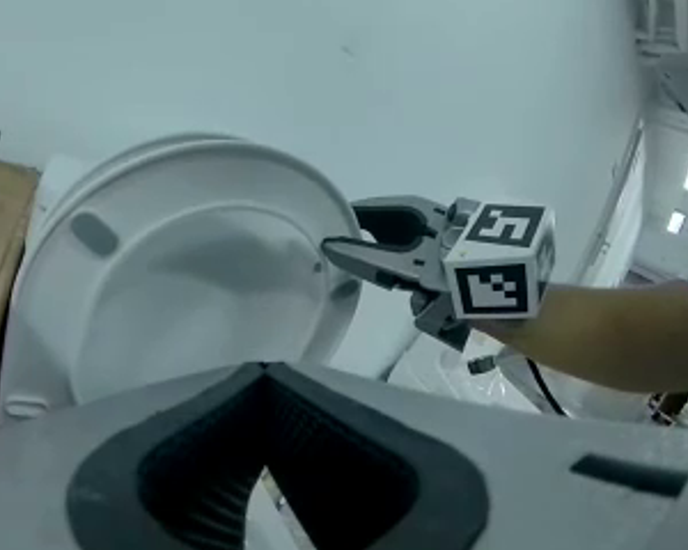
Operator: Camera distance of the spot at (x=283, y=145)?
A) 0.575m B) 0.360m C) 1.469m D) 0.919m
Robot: A) 0.575m
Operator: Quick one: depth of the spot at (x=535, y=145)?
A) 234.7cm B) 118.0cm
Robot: B) 118.0cm
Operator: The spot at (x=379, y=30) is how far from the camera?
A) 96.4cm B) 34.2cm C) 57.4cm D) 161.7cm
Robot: C) 57.4cm
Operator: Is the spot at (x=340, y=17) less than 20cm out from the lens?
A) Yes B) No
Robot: B) No
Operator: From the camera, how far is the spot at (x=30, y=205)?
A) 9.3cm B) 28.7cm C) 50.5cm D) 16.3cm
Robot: B) 28.7cm
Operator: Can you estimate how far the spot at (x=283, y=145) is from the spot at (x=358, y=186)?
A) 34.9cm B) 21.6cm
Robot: B) 21.6cm
